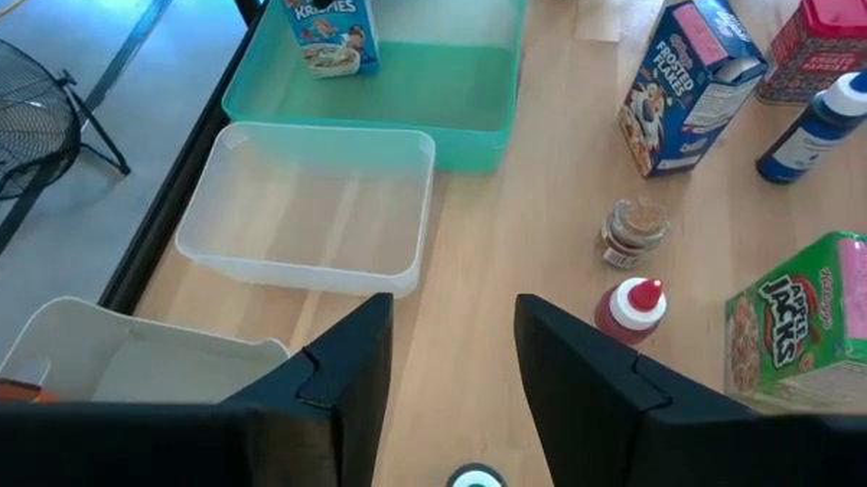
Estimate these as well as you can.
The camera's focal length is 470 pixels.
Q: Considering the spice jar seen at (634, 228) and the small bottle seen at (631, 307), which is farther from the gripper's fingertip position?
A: The spice jar.
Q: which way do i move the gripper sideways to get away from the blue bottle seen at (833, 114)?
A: Left.
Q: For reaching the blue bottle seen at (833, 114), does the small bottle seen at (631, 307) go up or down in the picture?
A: Up.
